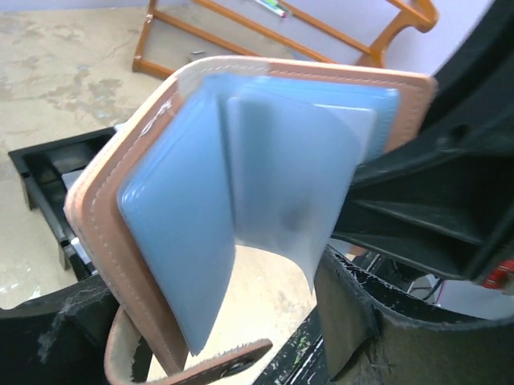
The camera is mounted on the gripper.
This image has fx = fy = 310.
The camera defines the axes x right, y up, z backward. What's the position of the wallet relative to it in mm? (-17, 30, -110)
